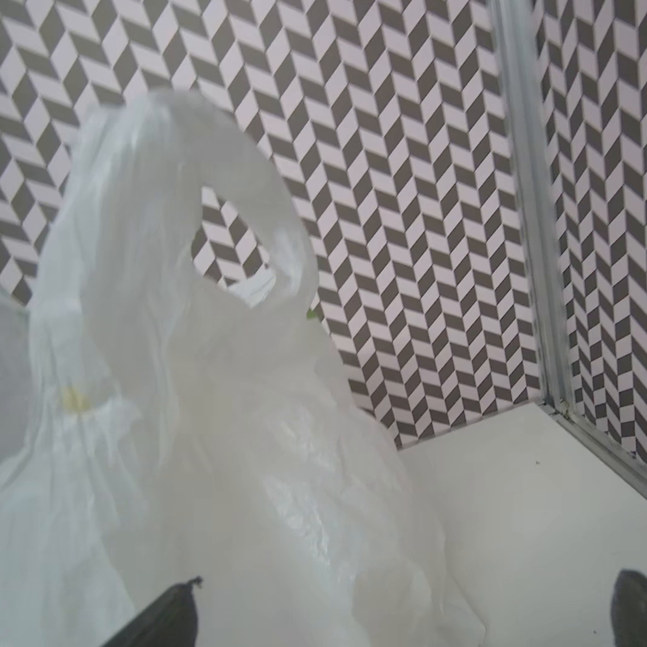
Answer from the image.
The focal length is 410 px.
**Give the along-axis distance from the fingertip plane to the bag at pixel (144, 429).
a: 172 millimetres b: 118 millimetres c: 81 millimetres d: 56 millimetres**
d

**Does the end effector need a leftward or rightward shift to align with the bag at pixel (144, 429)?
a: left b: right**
a

